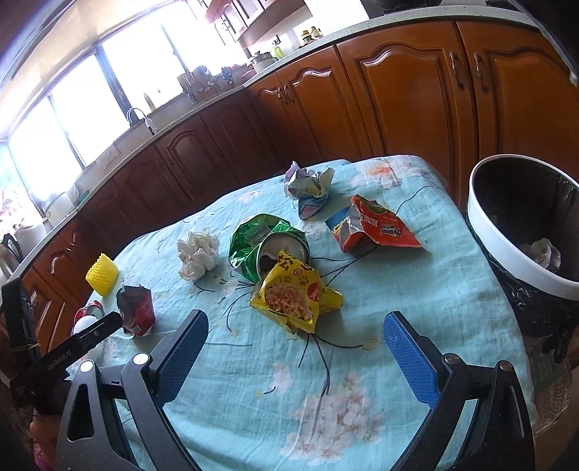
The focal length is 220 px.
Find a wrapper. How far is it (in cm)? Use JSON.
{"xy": [292, 296], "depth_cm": 14.8}
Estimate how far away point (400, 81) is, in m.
0.495
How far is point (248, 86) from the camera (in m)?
1.135
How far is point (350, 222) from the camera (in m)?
0.184
